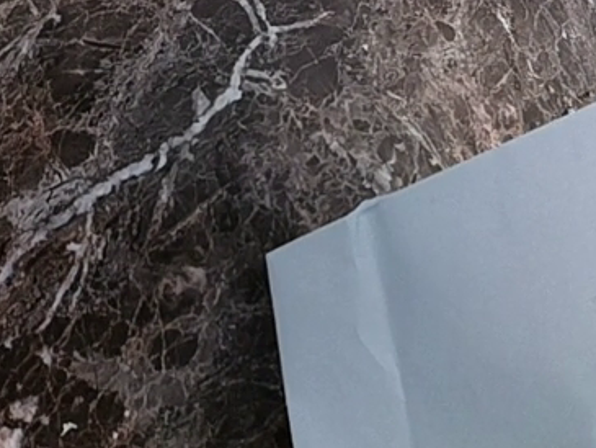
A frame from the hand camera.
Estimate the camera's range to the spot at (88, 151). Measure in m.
0.202 m
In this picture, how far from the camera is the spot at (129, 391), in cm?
18.4 cm
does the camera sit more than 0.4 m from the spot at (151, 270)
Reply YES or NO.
NO
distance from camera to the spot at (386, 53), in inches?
11.9 in
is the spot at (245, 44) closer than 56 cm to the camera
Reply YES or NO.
YES
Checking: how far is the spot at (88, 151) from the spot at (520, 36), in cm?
33.3 cm
